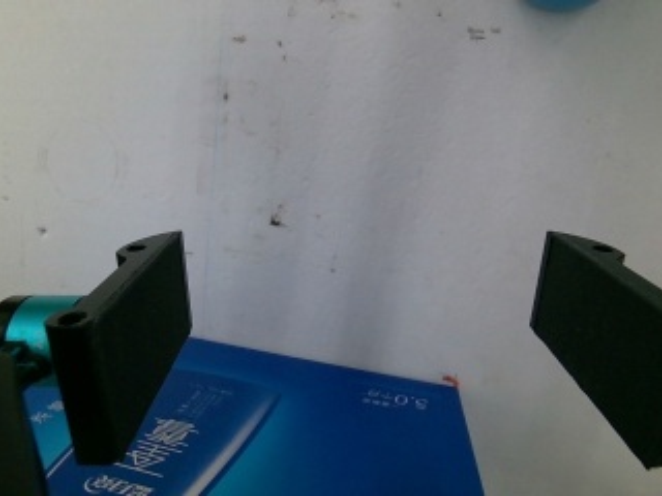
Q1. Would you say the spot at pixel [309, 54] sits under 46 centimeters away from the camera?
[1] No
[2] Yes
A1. [2] Yes

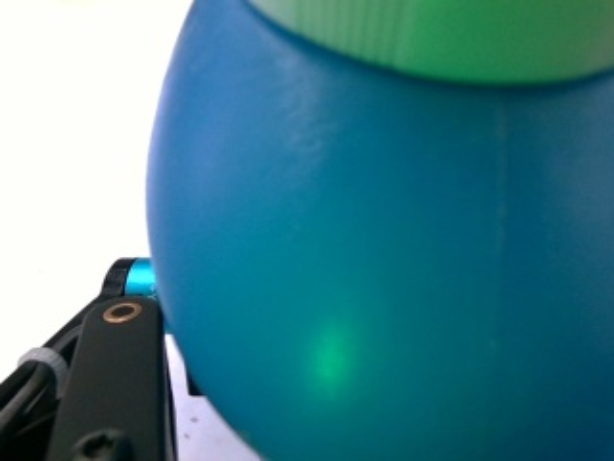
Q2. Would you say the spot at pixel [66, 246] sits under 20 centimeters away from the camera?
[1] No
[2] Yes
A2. [1] No

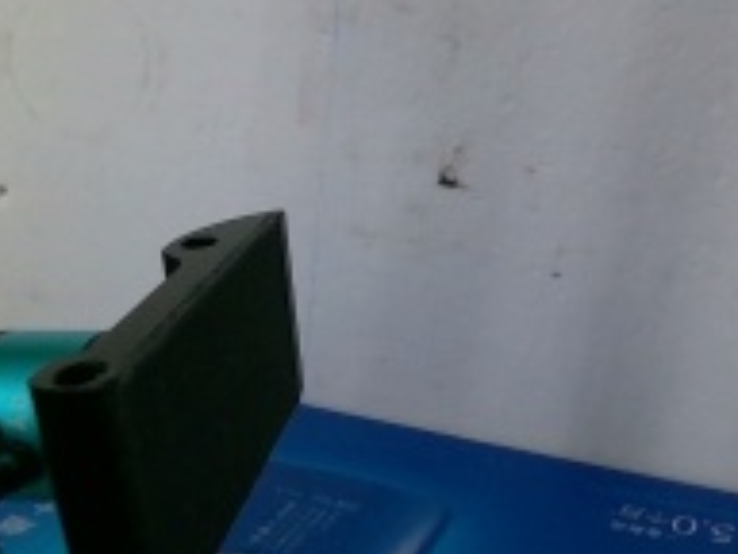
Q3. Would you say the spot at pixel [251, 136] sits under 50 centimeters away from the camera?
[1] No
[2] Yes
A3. [2] Yes

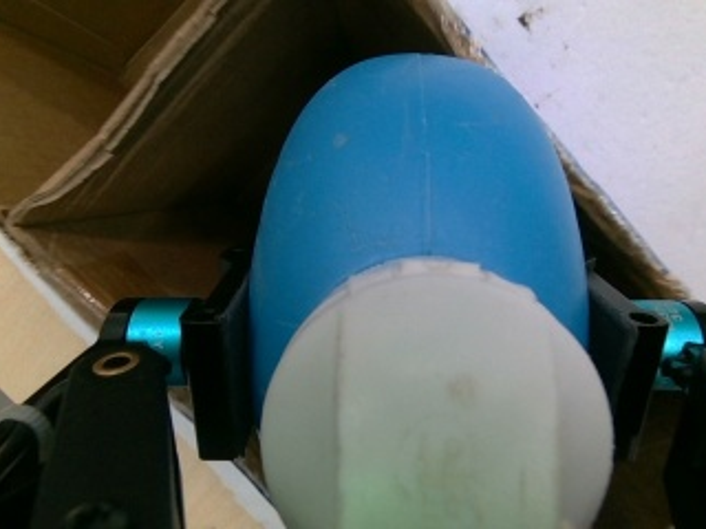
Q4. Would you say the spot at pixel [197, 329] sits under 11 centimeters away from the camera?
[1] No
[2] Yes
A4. [2] Yes

